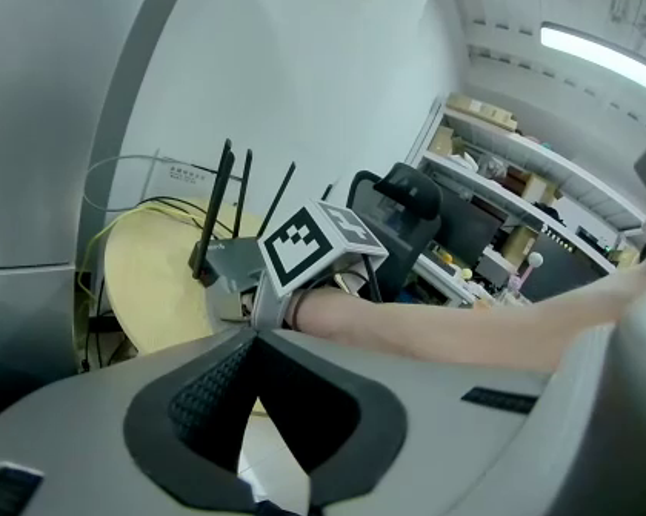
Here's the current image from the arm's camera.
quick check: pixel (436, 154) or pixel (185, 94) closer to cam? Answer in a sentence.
When pixel (436, 154) and pixel (185, 94) are compared by distance to the camera, the closer is pixel (185, 94).
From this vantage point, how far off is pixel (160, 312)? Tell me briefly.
The distance from the camera to pixel (160, 312) is 26.2cm.
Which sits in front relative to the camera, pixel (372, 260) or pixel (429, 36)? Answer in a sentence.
Between pixel (372, 260) and pixel (429, 36), the lens is nearest to pixel (372, 260).
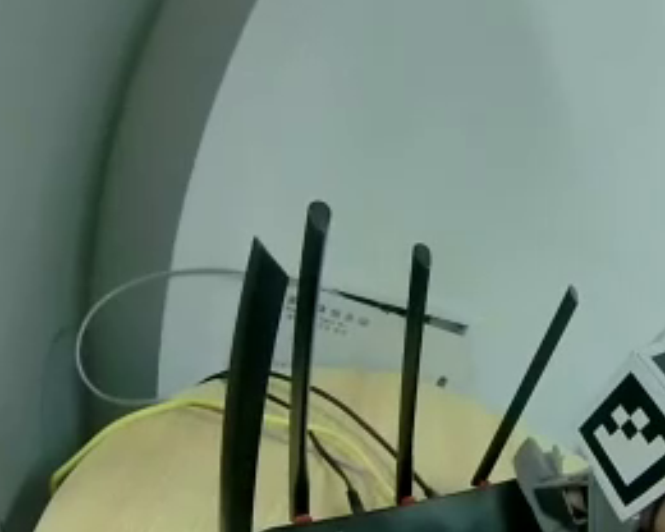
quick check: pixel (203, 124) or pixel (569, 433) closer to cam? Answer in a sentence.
When pixel (203, 124) and pixel (569, 433) are compared by distance to the camera, the closer is pixel (203, 124).
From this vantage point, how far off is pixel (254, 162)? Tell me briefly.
The distance from the camera to pixel (254, 162) is 47.5cm.
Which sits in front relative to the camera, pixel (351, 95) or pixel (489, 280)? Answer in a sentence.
Between pixel (351, 95) and pixel (489, 280), the lens is nearest to pixel (351, 95).
